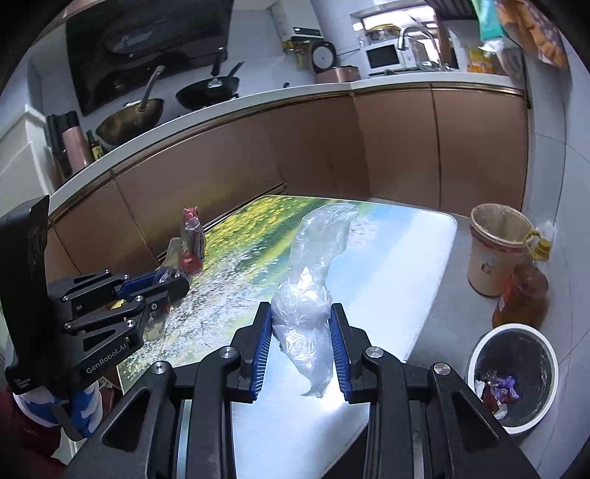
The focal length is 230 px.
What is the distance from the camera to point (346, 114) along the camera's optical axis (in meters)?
1.007

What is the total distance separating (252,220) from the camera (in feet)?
1.899

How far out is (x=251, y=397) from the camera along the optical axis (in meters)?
0.065

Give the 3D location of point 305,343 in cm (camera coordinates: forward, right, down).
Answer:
(10.0, 0.2, 4.3)

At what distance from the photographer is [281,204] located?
0.607m

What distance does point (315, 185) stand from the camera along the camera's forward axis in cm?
101.0

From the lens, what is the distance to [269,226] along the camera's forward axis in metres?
0.523

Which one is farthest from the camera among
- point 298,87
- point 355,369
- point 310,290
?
point 298,87

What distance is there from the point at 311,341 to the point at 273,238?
14.78 inches

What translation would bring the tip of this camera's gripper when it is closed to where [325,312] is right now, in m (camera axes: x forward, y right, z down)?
(-0.021, 0.011, -0.007)

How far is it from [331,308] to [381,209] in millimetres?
381

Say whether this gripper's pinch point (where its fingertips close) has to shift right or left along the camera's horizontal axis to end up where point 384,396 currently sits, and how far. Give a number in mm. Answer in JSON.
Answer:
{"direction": "right", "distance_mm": 25}

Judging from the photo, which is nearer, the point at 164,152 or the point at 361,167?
the point at 164,152

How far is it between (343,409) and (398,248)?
0.811 ft

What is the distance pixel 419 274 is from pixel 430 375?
24.3cm

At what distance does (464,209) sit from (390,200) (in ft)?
1.487

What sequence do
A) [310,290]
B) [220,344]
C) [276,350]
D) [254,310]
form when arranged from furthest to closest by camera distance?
[254,310] > [220,344] > [276,350] > [310,290]

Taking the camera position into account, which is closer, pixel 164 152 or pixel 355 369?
pixel 355 369

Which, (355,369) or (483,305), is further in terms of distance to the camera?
(483,305)

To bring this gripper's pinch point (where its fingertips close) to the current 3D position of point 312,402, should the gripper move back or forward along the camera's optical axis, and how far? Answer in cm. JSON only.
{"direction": "forward", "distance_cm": 5.6}

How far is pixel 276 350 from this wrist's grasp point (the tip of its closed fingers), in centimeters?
14.5

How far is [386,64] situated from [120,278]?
1796 millimetres

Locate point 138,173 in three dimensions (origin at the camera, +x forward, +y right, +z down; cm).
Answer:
(52.4, -48.3, -23.2)

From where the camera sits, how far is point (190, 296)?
37.9cm

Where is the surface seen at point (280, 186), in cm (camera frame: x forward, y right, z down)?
(89.1, -7.9, -25.9)

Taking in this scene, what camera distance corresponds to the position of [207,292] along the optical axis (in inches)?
14.82

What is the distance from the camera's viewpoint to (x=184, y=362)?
0.846ft
